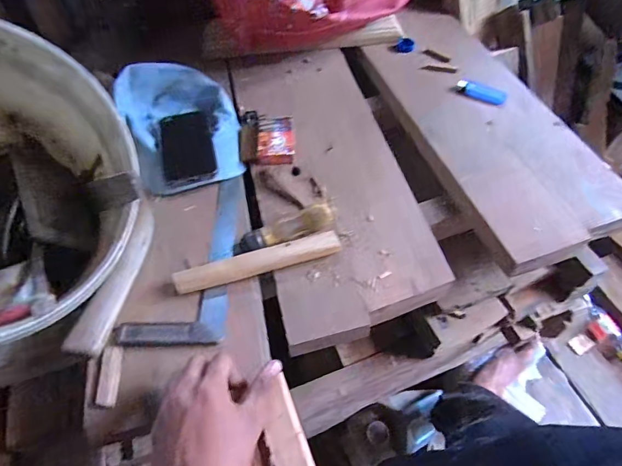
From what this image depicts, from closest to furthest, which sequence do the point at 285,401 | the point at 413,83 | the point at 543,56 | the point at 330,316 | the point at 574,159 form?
the point at 285,401 → the point at 330,316 → the point at 574,159 → the point at 413,83 → the point at 543,56

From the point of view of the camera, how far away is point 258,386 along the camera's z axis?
39.9 centimetres

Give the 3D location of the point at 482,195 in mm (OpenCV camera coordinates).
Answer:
(237, -52, 591)

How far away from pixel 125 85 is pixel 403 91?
454 mm

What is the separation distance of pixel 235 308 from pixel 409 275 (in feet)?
0.690

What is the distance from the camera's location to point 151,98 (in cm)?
69.0

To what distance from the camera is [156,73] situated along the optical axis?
0.692m

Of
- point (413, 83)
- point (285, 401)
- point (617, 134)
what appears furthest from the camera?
point (617, 134)

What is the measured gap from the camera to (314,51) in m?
0.810

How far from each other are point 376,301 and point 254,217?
0.210m

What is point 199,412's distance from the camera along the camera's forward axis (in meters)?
0.360

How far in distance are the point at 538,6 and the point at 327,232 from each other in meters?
0.720

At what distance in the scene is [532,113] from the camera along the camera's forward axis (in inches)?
27.73

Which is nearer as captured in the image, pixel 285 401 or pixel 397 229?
pixel 285 401

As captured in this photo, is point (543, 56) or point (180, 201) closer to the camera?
point (180, 201)

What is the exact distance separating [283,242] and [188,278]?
0.398ft

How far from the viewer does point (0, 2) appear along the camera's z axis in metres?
0.760

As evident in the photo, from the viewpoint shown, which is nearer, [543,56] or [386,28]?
[386,28]

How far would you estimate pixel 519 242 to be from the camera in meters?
0.543

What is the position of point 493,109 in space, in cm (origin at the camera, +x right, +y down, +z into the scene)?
(30.2, -20.5, 70.7)

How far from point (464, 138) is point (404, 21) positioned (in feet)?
1.274

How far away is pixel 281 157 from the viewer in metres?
0.641

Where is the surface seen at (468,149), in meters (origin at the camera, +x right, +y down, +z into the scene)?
(0.241, -0.127, 0.651)
